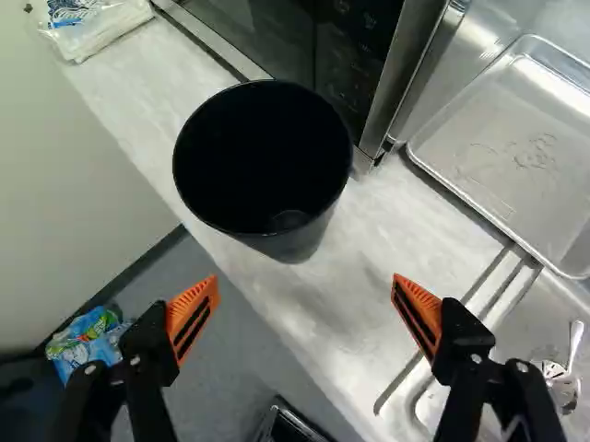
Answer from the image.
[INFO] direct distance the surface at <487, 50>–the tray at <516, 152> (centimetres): 13.7
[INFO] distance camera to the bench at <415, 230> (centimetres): 25.0
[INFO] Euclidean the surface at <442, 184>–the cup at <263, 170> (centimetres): 21.0
